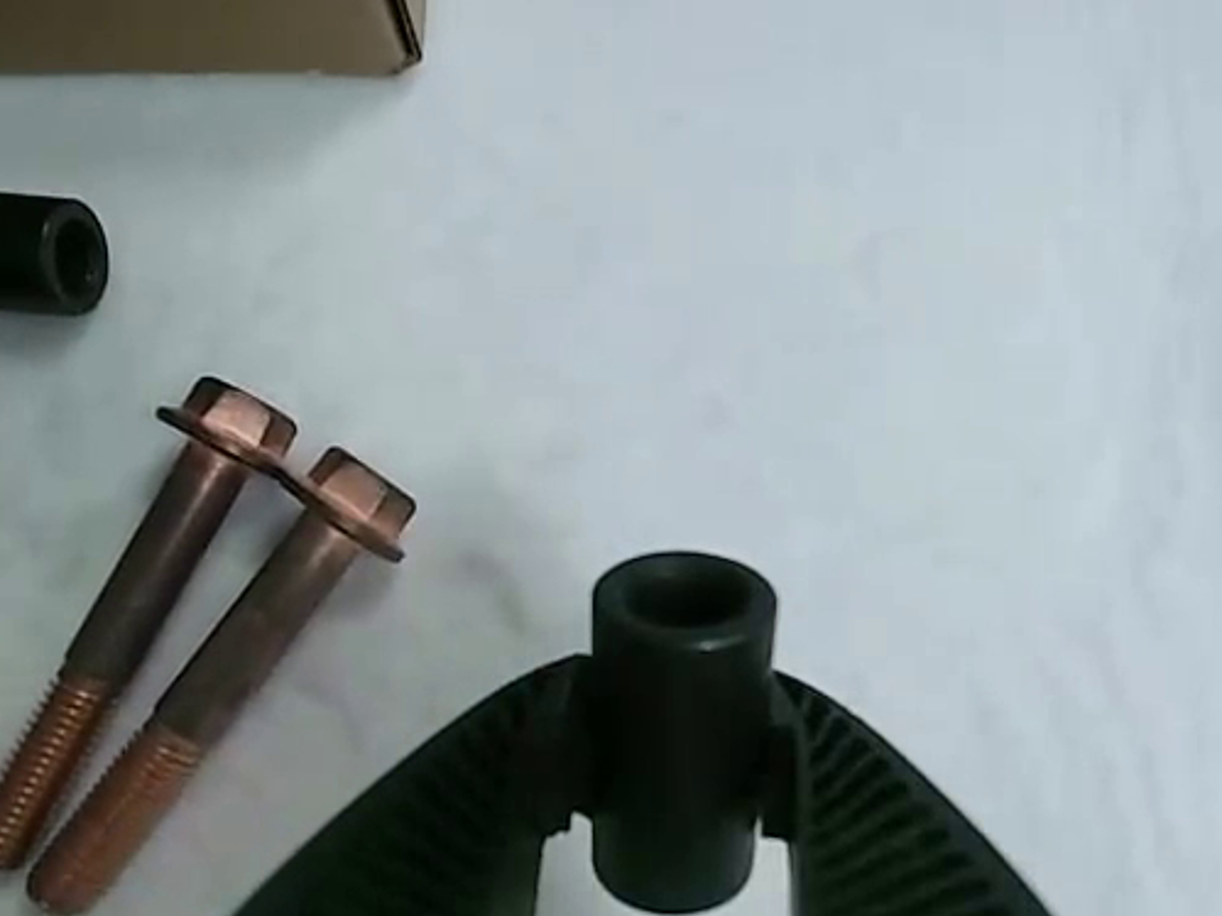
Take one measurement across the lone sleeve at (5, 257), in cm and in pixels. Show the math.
True size ≈ 1.7 cm
Endpoints: (1, 308), (11, 193)
Size in the image = √((11 − 1)² + (308 − 193)²) = 115 px
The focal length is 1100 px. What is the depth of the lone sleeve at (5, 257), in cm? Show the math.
Depth = focal length × true size / size in the image = 1100 × 1.7 / 115 = 16.3 cm
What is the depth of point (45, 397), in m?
0.17
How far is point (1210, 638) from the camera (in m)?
0.17
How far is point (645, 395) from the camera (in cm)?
17.4
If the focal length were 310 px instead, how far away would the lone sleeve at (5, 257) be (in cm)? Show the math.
Depth = focal length × true size / size in the image = 310 × 1.7 / 115 = 4.6 cm
